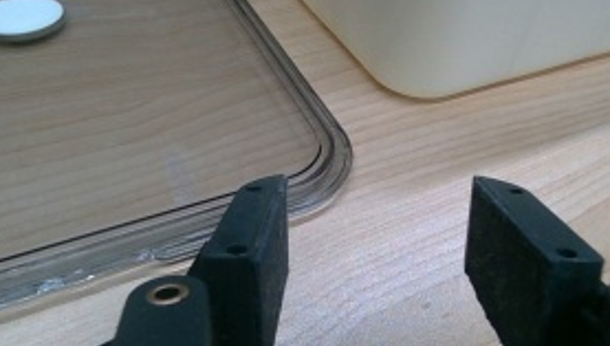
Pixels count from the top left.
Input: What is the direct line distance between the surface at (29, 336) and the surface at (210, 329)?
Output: 91 millimetres
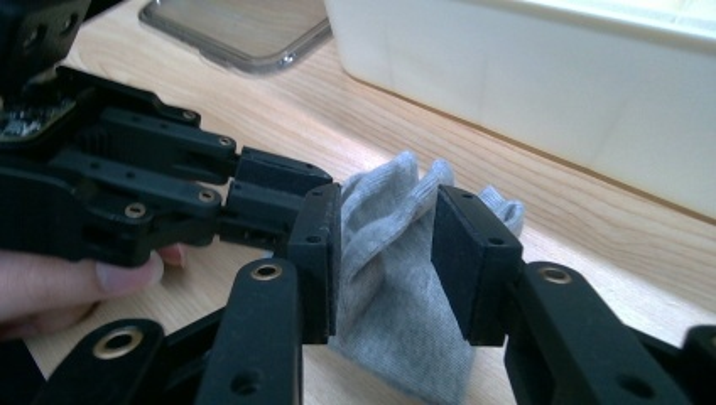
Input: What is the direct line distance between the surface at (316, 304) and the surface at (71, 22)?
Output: 139 millimetres
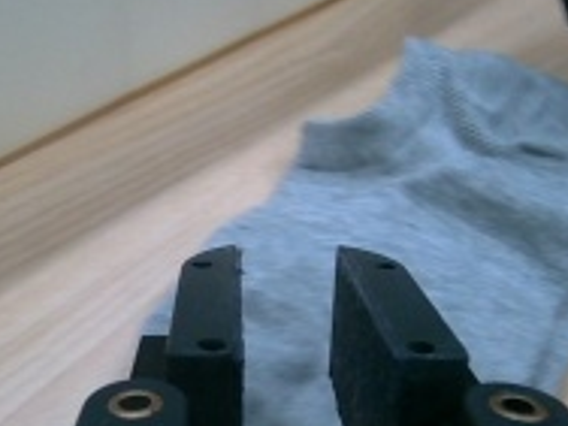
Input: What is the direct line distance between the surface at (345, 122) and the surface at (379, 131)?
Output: 9 millimetres
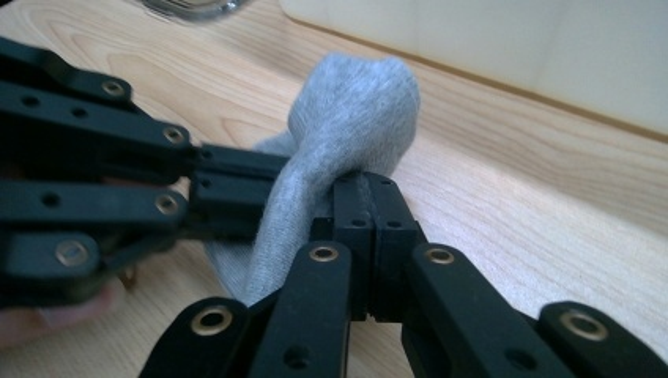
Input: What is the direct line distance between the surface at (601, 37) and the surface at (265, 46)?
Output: 166 millimetres
